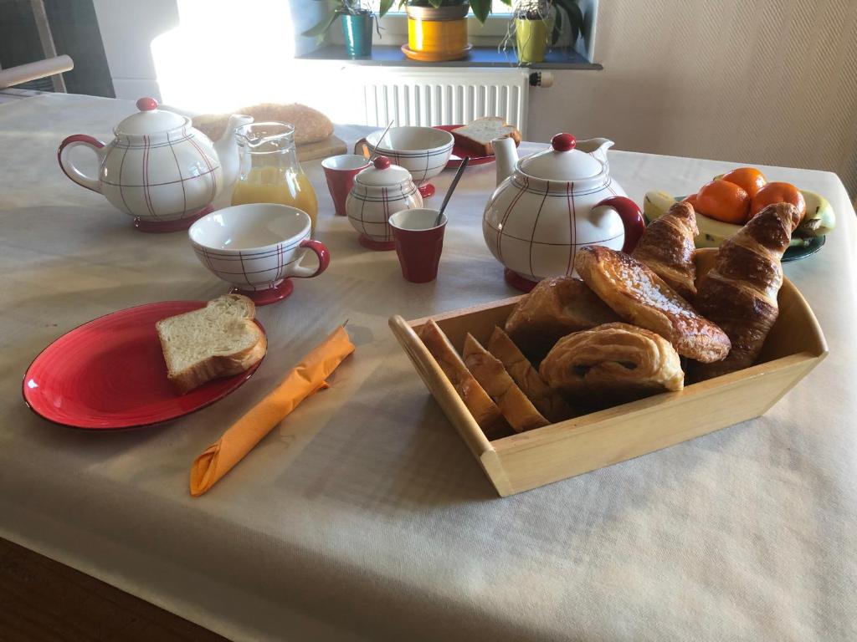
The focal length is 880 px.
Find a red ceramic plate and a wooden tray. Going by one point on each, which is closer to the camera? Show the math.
Red ceramic plate: at (116, 373), depth ≈ 77.9 cm
Wooden tray: at (627, 418), depth ≈ 62.5 cm
Comparison: 62.5 < 77.9
Answer: wooden tray
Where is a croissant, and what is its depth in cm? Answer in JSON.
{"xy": [746, 287], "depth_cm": 69.7}
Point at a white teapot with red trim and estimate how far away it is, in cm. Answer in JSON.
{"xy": [157, 166], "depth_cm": 100.7}
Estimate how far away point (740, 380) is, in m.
0.65
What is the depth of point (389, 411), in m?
0.74
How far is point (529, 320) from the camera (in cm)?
70.2
